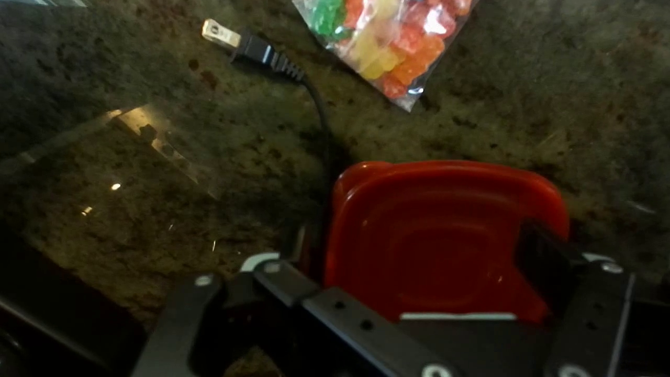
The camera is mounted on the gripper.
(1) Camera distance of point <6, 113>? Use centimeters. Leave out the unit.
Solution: 22.5
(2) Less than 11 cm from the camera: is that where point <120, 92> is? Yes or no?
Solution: No.
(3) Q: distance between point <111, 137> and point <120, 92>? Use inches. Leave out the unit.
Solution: 1.2
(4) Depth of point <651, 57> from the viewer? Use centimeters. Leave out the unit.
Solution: 21.6
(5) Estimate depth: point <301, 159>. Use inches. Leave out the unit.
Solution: 9.4
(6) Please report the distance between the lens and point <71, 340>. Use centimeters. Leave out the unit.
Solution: 24.4
